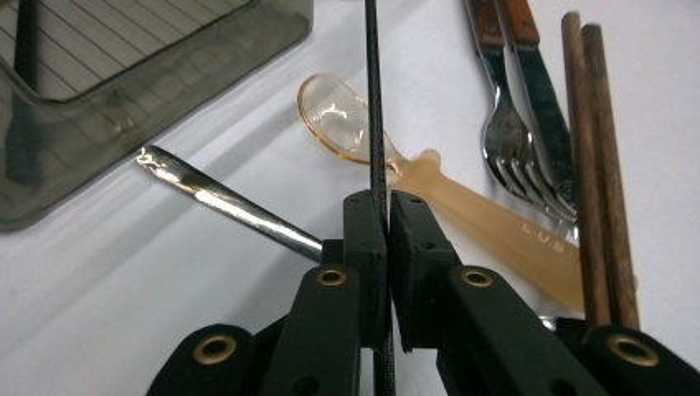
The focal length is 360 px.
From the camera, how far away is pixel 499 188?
143mm

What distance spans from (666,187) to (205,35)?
19.7 cm

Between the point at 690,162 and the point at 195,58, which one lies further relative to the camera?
the point at 690,162

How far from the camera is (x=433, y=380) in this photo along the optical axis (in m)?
0.094

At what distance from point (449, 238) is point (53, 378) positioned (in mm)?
126

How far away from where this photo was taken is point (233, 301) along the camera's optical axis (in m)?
0.112

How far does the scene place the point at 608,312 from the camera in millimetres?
99

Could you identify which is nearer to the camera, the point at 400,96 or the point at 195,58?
the point at 195,58

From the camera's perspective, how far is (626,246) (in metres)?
0.106

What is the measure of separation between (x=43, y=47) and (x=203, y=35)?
85mm

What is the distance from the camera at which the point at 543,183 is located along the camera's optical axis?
0.465ft

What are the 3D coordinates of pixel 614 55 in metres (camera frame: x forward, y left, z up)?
(0.197, -0.147, 0.079)

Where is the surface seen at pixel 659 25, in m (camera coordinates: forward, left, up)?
(0.217, -0.189, 0.105)

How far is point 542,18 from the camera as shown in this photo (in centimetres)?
20.7

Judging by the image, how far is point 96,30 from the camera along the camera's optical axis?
0.161 m

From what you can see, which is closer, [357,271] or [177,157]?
[357,271]

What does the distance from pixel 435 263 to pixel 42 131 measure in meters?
0.113

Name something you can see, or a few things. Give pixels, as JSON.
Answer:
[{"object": "translucent amber spoon", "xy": [430, 193]}]
